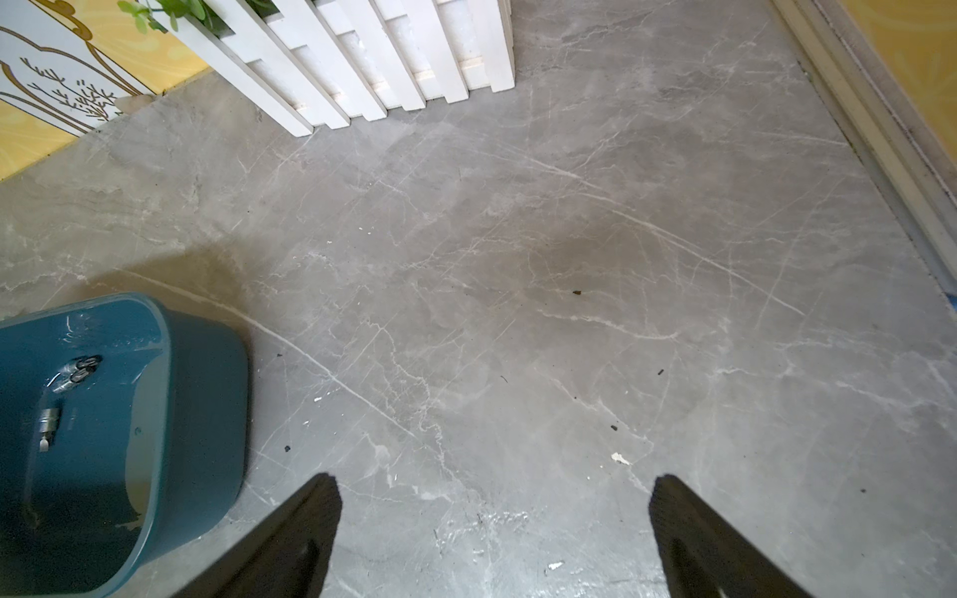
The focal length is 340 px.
<question>What's the along-axis gap between the gripper tips and the white fence planter seen at column 363, row 68 (inches)? Number only.</question>
<answer>9.1</answer>
<question>Give the horizontal offset in the image from the fingertips to the white fence planter seen at column 363, row 68. Answer in inches.</question>
<answer>left by 3.8</answer>
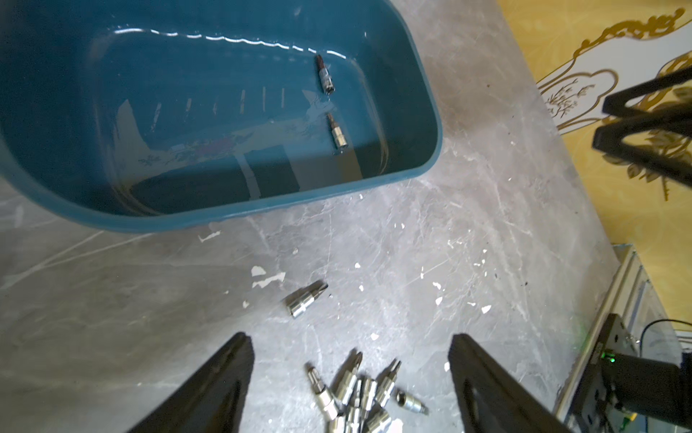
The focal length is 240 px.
<question>What's the along-axis gap between the gripper tips and the storage box seen at column 168, row 223 (inches)? Number only.</question>
<answer>1.1</answer>
<question>Give the horizontal offset in the image from the fingertips to the storage box seen at column 168, row 223. Answer in inches.</question>
<answer>left by 3.0</answer>
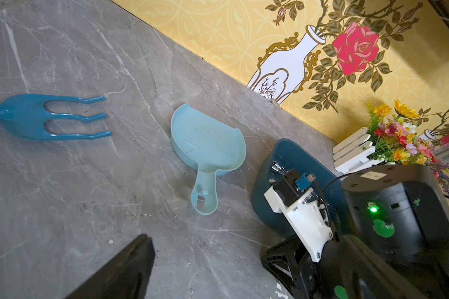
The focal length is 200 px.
<question>What's the along-axis gap between the gripper tips and the blue hand rake (inches)? Number only.</question>
<answer>6.6</answer>
<question>Give the horizontal offset in the image from the fingertips to the blue hand rake. Answer in inches.</question>
<answer>left by 9.5</answer>
